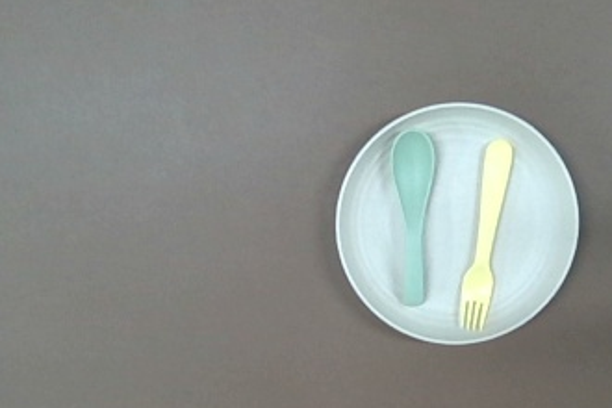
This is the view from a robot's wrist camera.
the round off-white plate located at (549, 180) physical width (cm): 20
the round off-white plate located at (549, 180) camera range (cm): 60
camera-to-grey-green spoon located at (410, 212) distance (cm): 60
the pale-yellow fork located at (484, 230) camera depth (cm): 61
